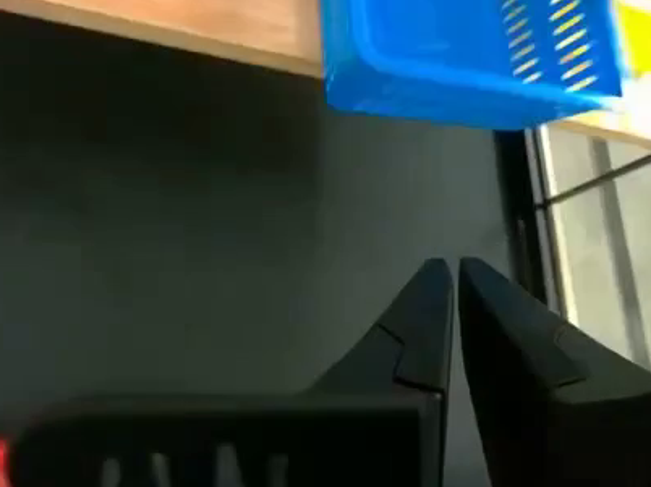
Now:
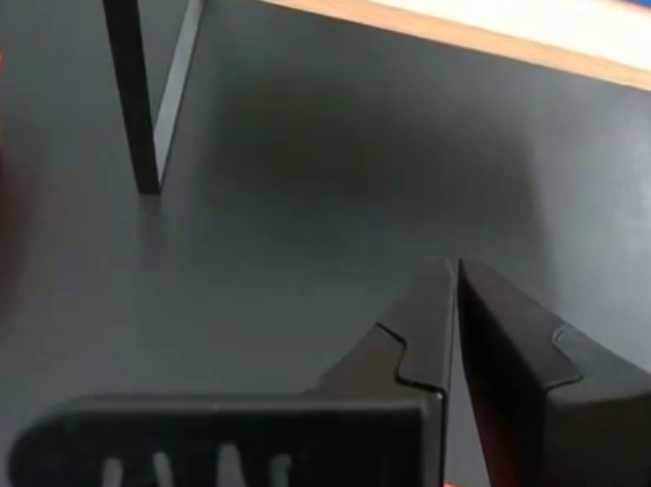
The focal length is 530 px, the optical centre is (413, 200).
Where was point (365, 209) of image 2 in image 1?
[108, 160]
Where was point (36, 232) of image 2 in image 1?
out of view
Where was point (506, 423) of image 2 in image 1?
on the gripper
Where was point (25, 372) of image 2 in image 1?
out of view
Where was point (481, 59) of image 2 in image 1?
out of view
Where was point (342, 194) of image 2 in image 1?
[80, 143]
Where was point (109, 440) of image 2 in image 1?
on the gripper
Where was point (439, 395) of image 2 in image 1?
on the gripper
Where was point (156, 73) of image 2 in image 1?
out of view
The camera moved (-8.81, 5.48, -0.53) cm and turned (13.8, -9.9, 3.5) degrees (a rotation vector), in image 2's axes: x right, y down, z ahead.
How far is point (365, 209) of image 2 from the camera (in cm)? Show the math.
In image 1: (108, 160)
Lens distortion: small
Without the rotation = (108, 160) rotated by (-13.8, 9.9, -3.5) degrees = (219, 302)
Disparity in x = 219 - 365 = -146 px
Pixels from centre = 219 - 413 = -194 px
Depth = (focal length · move right - pixels from centre · move ahead) / disparity = (530 · (-8.81) - (-194) · (-0.53)) / (-146) = (-4669.3 - 102.82) / (-146) = -4772.12 / (-146) = 32.7 cm
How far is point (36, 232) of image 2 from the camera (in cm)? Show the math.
In image 1: out of view, so can't triangulate
Depth ≈ 25.3 cm
